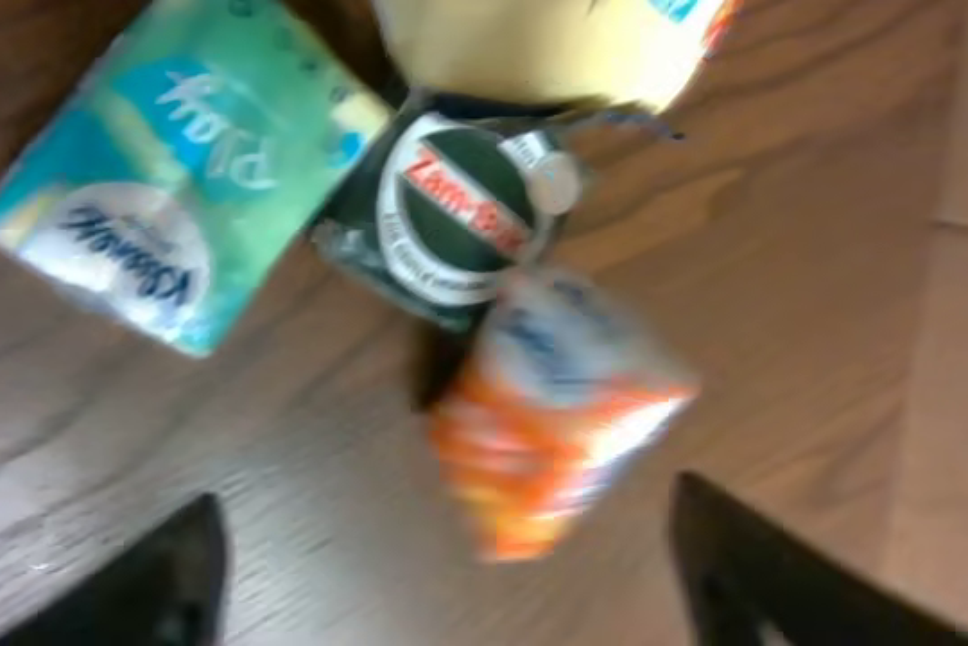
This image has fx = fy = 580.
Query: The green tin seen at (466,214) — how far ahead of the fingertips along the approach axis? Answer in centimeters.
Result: The remaining forward travel before the fingers are even with the green tin seen at (466,214) is 8cm.
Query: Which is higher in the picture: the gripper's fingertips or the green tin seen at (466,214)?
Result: In the picture, the green tin seen at (466,214) appears higher than the gripper's fingertips.
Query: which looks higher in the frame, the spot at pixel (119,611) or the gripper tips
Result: The gripper tips are higher in the frame.
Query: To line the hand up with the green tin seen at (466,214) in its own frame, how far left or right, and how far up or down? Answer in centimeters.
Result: The in-plane displacement from the gripper axis to the green tin seen at (466,214) amounts to 1cm right and 3cm up.
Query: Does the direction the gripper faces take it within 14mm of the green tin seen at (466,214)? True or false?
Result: False
